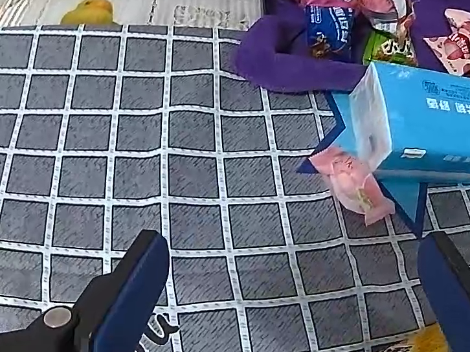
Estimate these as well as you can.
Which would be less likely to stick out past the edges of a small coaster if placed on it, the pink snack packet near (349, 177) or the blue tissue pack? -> the pink snack packet
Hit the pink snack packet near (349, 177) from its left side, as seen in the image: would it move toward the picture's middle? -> no
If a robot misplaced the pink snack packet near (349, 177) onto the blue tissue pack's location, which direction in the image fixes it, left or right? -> left
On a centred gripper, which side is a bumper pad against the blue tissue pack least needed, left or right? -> left
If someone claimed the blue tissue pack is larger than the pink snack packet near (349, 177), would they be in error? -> no
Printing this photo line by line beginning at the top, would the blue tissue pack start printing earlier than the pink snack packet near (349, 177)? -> yes
